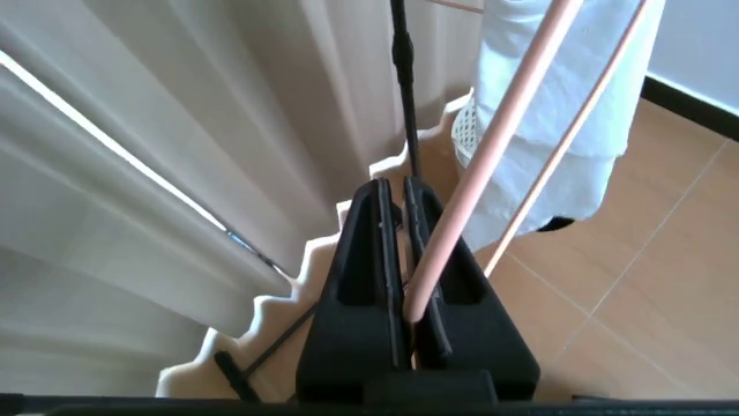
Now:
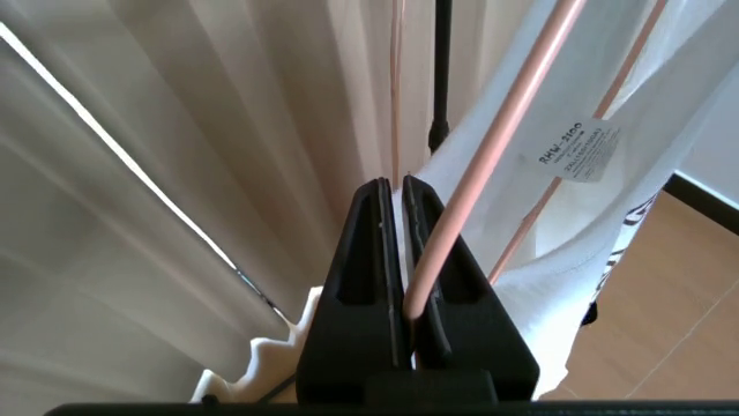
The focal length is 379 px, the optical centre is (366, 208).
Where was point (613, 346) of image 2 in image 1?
[596, 247]
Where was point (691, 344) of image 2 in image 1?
[664, 234]
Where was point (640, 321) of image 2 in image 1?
[618, 221]
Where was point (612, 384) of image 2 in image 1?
[597, 281]
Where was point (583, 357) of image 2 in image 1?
[569, 262]
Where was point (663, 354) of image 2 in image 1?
[640, 246]
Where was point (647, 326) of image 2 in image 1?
[624, 224]
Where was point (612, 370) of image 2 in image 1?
[596, 269]
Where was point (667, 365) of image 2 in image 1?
[645, 256]
